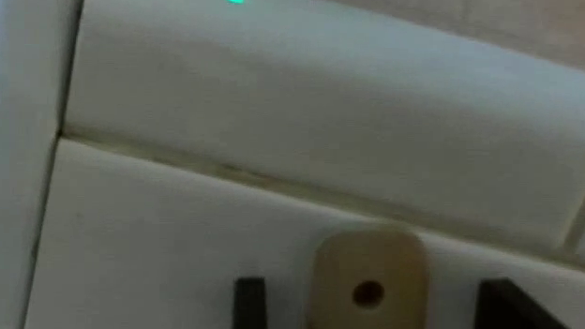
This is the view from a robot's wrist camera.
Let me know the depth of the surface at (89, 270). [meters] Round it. 0.17m.
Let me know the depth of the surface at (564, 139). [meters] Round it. 0.16m.
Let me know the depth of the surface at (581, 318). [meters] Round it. 0.17m.
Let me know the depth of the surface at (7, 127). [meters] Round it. 0.16m.
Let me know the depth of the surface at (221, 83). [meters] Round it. 0.16m.
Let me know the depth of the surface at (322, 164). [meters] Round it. 0.16m.
